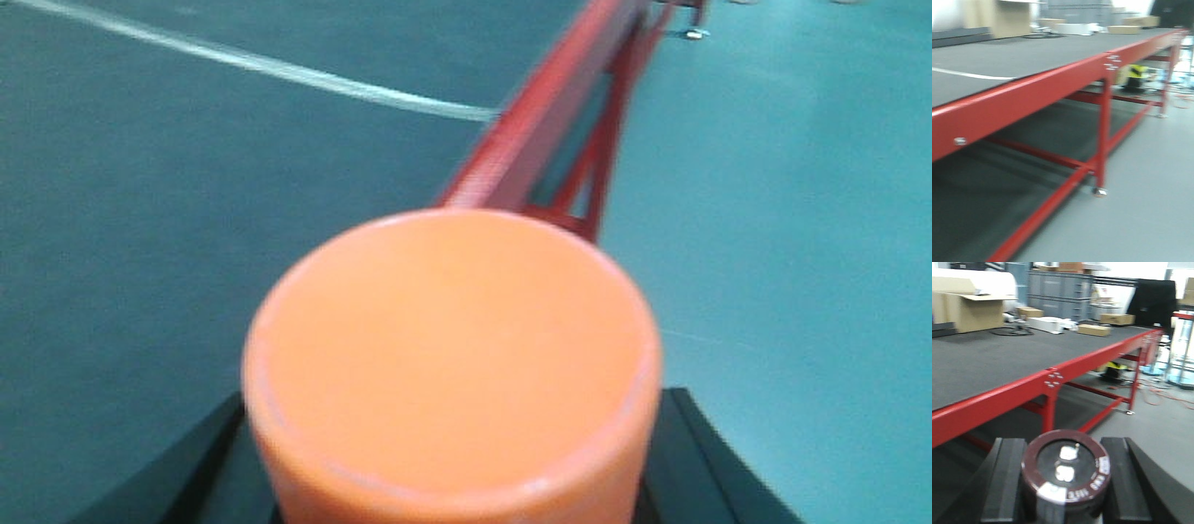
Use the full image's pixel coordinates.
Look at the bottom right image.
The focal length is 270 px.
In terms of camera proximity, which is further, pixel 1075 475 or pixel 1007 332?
pixel 1007 332

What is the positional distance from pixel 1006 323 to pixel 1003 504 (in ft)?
8.379

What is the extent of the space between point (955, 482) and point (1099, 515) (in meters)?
1.803

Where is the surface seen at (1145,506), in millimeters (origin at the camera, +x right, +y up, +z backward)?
(26, -35, -87)

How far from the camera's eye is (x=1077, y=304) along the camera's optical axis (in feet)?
8.913

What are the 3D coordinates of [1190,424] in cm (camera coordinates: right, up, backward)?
(116.6, -29.1, -251.1)

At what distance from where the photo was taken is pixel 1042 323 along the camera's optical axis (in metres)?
2.326

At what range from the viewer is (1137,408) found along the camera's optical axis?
2798 mm

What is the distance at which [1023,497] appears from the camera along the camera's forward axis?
0.092 metres

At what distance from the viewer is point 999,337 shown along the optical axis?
77.51 inches

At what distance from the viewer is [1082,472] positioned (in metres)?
0.094

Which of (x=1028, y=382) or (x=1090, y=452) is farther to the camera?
(x=1028, y=382)

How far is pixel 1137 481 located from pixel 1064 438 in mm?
30

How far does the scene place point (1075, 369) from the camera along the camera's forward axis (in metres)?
1.210

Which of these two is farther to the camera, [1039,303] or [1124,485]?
[1039,303]

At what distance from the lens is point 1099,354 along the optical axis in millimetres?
1661

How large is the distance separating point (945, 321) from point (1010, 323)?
0.691 m
